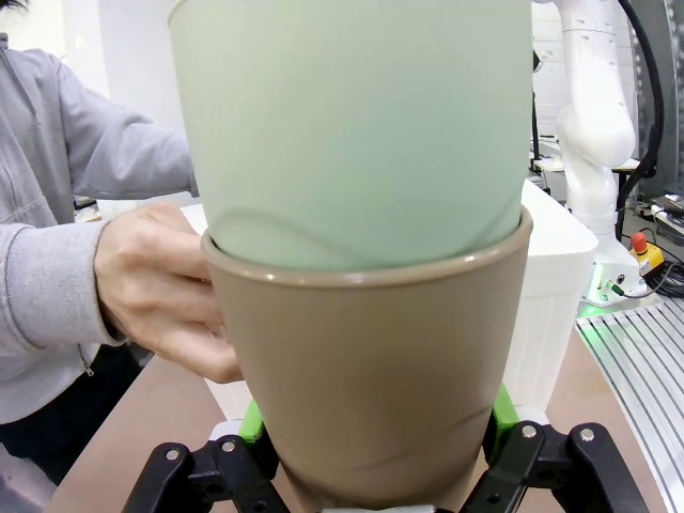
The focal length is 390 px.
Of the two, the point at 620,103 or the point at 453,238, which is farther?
the point at 620,103

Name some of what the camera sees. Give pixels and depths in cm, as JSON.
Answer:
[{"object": "mint cup", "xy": [353, 128], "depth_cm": 5.8}]

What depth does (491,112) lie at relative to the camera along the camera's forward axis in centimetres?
6.1

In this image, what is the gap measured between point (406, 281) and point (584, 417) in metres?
0.366

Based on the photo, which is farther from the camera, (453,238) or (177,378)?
(177,378)

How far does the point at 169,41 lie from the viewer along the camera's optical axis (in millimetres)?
1968

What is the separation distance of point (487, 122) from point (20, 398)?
0.652 meters

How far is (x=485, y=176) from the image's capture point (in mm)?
66

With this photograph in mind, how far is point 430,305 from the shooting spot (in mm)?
67

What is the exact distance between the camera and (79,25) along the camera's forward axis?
1350 mm

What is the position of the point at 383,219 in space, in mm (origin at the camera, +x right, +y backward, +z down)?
(7, -65, -7)

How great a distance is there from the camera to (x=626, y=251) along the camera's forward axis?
683mm

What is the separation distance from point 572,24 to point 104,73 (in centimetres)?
190.1

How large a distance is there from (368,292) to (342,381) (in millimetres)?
22

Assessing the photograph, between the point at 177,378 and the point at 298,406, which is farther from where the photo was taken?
the point at 177,378

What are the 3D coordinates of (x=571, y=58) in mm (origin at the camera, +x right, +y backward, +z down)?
(399, -527, -359)

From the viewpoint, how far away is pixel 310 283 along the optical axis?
6.7 centimetres

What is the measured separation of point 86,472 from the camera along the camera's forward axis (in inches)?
12.76
